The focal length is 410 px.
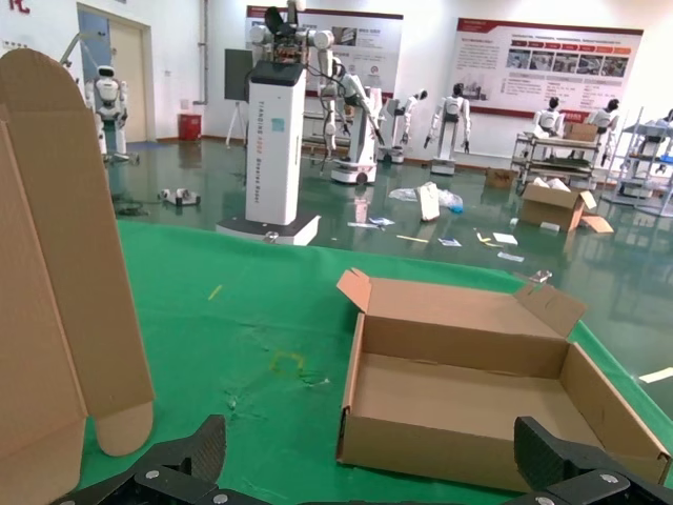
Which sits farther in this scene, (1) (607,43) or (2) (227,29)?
(2) (227,29)

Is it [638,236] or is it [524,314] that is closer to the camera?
[524,314]

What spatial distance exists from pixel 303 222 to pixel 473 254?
1434mm

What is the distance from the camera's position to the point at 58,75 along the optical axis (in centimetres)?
25.4

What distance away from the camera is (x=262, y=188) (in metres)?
2.465

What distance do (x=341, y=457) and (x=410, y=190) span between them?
16.635ft

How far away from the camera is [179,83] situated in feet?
19.807

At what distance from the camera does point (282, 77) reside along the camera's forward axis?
2292 millimetres

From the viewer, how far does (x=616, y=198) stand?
17.463ft

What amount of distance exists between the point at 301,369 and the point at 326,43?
7.945 feet

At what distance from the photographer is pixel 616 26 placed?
5.291 metres

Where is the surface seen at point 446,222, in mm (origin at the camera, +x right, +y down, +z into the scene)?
(1056, -319, 4050)

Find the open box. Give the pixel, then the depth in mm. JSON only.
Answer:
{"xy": [463, 400], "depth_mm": 428}

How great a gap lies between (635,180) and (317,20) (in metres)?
4.937

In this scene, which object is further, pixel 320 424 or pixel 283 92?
pixel 283 92

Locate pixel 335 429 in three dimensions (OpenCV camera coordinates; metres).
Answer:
(-0.003, 0.159, 0.373)

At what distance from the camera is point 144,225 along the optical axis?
2.846 feet

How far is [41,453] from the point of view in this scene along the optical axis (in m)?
0.297
